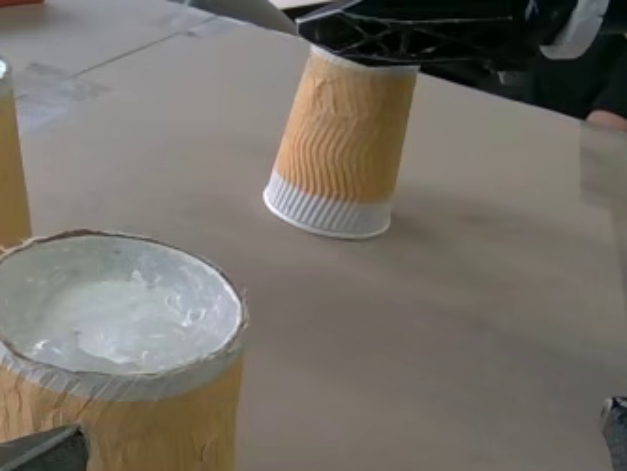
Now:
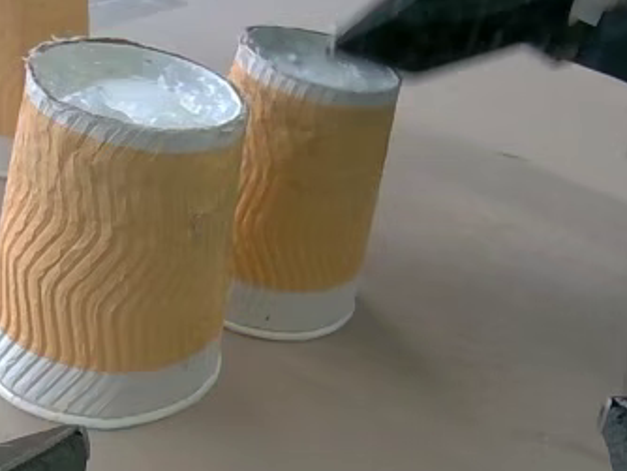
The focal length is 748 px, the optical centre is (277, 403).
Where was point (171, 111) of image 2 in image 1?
[161, 332]
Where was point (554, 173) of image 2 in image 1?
[521, 233]
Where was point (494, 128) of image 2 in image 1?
[451, 189]
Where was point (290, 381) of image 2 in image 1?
out of view
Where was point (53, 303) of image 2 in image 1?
out of view
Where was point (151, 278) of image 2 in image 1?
out of view
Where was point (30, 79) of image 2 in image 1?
out of view
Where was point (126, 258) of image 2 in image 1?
out of view
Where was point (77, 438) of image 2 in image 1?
on the gripper
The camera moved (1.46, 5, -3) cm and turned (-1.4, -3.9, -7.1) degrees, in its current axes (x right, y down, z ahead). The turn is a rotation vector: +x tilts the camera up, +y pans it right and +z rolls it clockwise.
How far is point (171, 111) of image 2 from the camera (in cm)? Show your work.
Match in image 1: (161, 332)
Lens distortion: small
Corrected for the turn = (161, 332) rotated by (1.4, 3.9, 7.1) degrees = (223, 304)
Parallax in y = 304 - 111 = 193 px
Pixels from centre = 304 - 403 = -99 px
Depth = (focal length · move down - pixels from centre · move ahead) / parallax = (748 · 5 - (-99) · (-3)) / 193 = (3740 - 297) / 193 = 3443 / 193 = 17.8 cm
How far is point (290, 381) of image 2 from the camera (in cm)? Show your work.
Match in image 1: out of view, so can't triangulate
Depth by eye ≈ 24.1 cm
